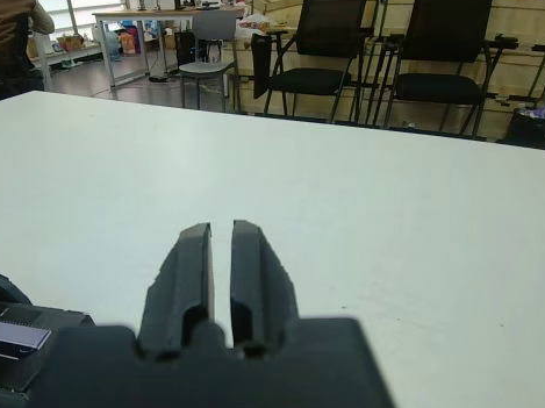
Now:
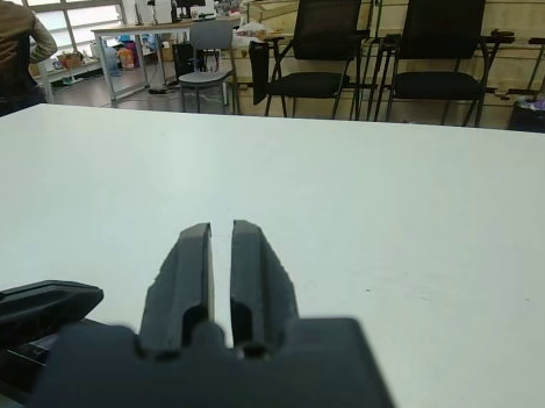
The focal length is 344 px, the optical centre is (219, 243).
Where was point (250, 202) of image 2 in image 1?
[236, 208]
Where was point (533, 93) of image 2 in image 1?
[534, 100]
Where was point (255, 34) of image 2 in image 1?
[258, 26]
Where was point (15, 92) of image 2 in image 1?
[12, 74]
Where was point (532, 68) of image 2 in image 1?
[534, 75]
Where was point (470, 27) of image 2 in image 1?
[474, 30]
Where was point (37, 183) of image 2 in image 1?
[24, 176]
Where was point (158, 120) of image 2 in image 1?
[152, 114]
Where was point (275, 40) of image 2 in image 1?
[279, 33]
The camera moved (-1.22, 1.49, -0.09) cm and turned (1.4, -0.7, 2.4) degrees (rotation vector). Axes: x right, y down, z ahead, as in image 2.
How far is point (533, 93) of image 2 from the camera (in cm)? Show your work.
Same point in image 1: (534, 100)
Lens distortion: too large to triangulate
Depth by eye ~ 200.4 cm
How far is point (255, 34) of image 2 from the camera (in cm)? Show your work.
Same point in image 1: (258, 26)
Lens distortion: small
With the camera's turn undone = (258, 26) rotated by (-1.4, 0.7, -2.4) degrees = (253, 36)
Shift in x = 253 - 255 = -2 px, too small to triangulate
Depth by eye ~ 248.5 cm
